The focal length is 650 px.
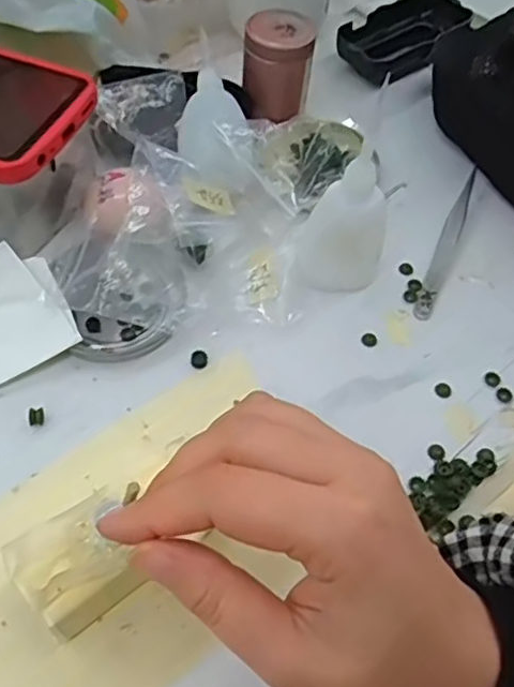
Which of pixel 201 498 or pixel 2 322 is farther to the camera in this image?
pixel 2 322

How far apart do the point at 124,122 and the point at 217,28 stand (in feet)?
0.526

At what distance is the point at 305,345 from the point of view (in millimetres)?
345

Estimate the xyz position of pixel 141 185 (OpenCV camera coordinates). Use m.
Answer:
(-0.060, -0.082, 0.336)

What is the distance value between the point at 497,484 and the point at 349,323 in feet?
0.367

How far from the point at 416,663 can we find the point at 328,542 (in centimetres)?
4.9

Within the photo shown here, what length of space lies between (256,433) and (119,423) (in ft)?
0.431

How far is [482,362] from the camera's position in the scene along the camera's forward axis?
0.352 meters

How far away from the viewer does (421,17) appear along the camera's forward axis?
51.3 centimetres

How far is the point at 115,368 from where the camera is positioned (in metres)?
0.333

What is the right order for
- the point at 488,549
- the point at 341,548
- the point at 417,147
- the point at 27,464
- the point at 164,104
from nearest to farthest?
the point at 341,548, the point at 488,549, the point at 27,464, the point at 164,104, the point at 417,147

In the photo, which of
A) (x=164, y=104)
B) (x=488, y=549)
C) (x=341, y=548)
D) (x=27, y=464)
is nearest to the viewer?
(x=341, y=548)

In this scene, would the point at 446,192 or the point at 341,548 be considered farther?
the point at 446,192

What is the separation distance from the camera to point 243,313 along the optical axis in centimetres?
35.4

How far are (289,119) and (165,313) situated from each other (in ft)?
0.586

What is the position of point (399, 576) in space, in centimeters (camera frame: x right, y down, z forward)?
(4.1, 6.6, 18.6)

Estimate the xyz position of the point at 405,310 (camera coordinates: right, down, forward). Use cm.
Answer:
(8.4, -1.9, 36.7)

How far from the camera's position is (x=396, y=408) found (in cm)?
33.3

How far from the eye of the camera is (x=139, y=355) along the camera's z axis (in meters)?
0.337

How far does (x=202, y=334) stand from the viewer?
0.344 metres

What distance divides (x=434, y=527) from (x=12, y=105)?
38.4 centimetres

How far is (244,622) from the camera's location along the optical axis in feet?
0.632

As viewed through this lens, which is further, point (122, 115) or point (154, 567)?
point (122, 115)
